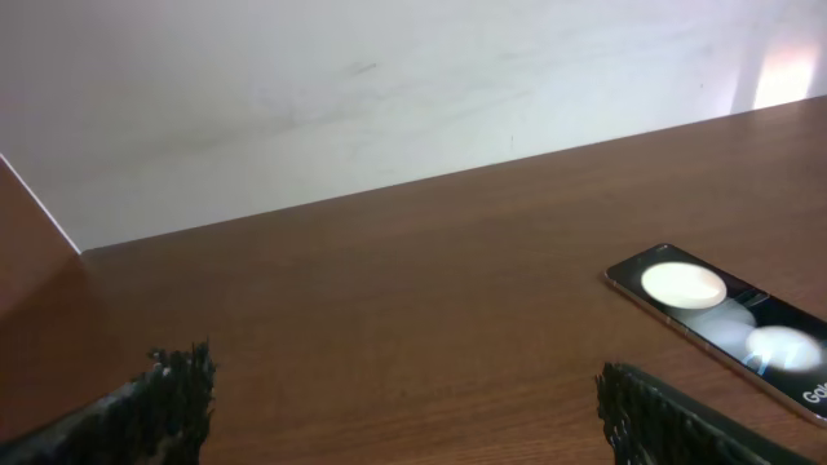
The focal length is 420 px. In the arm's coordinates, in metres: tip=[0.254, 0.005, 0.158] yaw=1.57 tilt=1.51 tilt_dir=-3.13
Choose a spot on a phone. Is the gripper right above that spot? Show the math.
Phone: at (759, 333)
Going straight down, the gripper lands: below the picture
Error right in the picture ~ 0.197 m
Error up in the picture ~ 0.140 m
Picture right, in the arm's axes = (cos(yaw), sin(yaw)) = (cos(1.57), sin(1.57)) = (0.001, 1.000)
Picture up, in the arm's axes = (-sin(yaw), cos(yaw)) = (-1.000, 0.001)
Move = error right * picture right + error up * picture up = 0.197 * (0.001, 1.000) + 0.140 * (-1.000, 0.001) = (-0.140, 0.197) m
Goal = tip + move = (0.254, 0.005) + (-0.140, 0.197) = (0.114, 0.202) m
Distance to move = sqrt((-0.140)**2 + 0.197**2) = 0.242 m
Lined up (within 0.02 m)? 0.242 >= 0.02, so no
